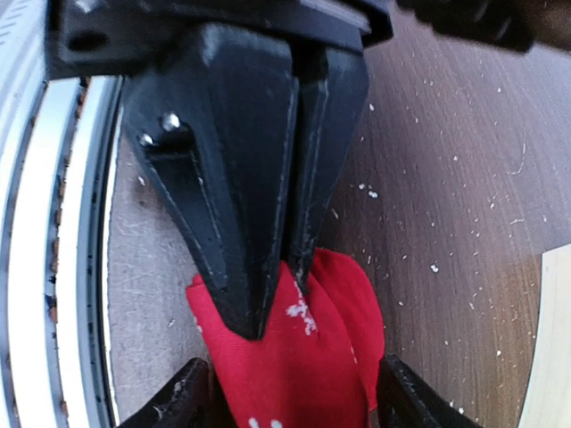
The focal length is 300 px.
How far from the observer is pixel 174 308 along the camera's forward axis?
11.2 centimetres

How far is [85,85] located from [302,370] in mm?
178

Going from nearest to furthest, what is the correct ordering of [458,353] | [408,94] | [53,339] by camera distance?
[53,339] < [458,353] < [408,94]

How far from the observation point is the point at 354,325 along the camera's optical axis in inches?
4.03

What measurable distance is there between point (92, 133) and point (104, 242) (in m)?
0.057

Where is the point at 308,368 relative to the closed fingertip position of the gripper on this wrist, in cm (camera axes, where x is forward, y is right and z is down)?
(-1.5, 0.4, -1.1)

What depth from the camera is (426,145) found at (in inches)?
6.58

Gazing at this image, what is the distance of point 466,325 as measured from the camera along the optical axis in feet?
0.447

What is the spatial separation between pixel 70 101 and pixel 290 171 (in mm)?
141

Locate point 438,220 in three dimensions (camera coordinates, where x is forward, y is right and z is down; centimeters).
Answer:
(15.2, 8.1, 0.5)

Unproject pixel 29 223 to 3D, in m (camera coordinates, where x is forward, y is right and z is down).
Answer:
(0.105, -0.121, 0.005)

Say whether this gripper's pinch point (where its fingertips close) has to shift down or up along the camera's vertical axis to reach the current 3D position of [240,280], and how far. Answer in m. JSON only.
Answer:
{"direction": "up", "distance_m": 0.038}

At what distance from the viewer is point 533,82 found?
24.9cm

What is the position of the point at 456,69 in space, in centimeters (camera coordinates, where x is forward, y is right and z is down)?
(20.6, 13.8, -11.7)

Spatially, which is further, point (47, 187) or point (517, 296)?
point (517, 296)

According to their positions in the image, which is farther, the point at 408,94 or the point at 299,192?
the point at 408,94

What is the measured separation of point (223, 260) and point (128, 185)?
0.078m

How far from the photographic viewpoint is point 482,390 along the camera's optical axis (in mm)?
126

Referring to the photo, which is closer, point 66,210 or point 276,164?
point 276,164

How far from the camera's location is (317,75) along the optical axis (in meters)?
0.064

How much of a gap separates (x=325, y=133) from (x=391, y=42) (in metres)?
0.180

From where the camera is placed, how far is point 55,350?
9.4 cm

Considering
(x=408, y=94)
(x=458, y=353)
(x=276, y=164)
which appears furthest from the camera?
(x=408, y=94)

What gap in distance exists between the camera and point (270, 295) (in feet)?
0.251

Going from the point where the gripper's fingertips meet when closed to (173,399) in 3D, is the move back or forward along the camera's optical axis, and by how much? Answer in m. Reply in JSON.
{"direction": "back", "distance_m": 0.028}

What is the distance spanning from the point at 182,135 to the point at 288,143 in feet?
0.095

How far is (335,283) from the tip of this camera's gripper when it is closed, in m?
0.037
